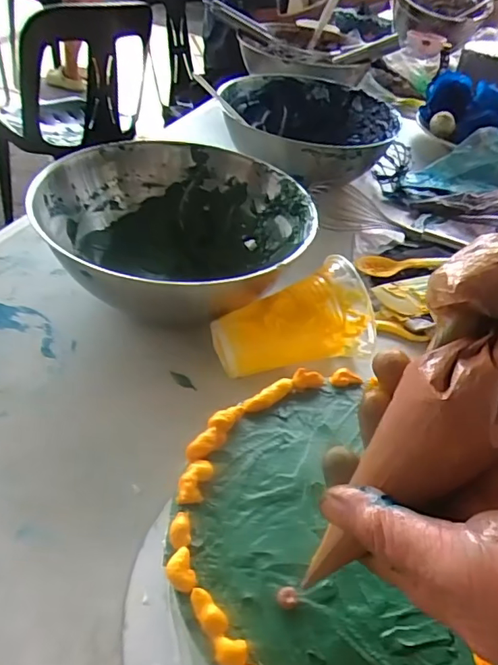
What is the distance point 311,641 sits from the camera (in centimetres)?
20.7

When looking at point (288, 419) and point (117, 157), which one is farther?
point (117, 157)

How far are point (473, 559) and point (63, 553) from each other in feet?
0.827

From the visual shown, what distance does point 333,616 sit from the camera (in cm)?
21.5

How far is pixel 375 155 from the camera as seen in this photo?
2.055 feet

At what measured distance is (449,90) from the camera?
850 millimetres

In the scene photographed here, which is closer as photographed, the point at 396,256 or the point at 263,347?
the point at 263,347

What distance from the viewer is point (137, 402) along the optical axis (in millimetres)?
410

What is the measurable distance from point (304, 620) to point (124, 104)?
1.904m

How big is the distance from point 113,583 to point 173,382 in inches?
6.56

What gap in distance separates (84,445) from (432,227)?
50.8 cm

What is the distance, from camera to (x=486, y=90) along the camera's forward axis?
83.0 centimetres

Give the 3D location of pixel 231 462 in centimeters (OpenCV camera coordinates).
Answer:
(-0.9, 6.9, 27.3)

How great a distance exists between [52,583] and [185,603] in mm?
120

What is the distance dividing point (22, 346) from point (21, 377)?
0.034m

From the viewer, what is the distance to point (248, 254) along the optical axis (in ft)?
1.771

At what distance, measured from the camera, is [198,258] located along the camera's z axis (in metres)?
0.553

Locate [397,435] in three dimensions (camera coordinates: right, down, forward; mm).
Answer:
(54, 37, 184)

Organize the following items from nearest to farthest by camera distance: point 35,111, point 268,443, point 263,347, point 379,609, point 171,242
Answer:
point 379,609 → point 268,443 → point 263,347 → point 171,242 → point 35,111

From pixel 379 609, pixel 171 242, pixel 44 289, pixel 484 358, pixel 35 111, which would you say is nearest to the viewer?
pixel 484 358

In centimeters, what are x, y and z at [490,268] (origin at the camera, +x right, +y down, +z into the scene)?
(8.6, -2.3, 18.0)

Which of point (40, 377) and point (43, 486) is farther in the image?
point (40, 377)

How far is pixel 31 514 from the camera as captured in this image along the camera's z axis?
332 millimetres
